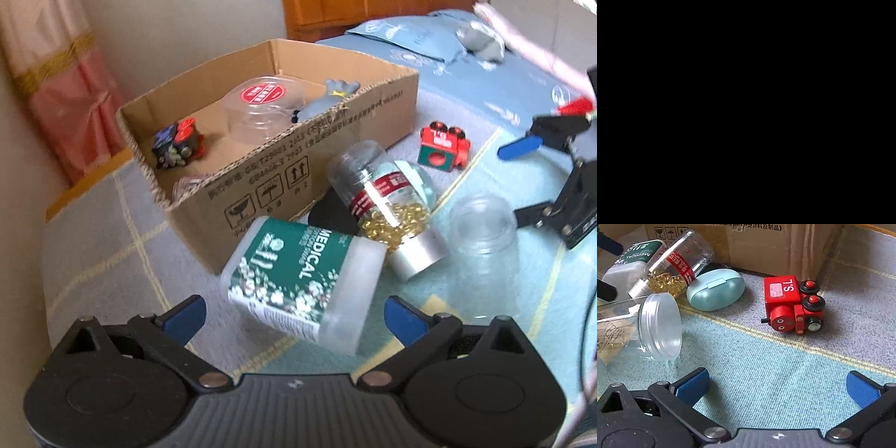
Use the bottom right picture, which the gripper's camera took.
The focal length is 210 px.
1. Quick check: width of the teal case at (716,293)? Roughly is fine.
Looks like 6 cm.
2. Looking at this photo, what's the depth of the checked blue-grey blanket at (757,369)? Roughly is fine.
Around 16 cm.
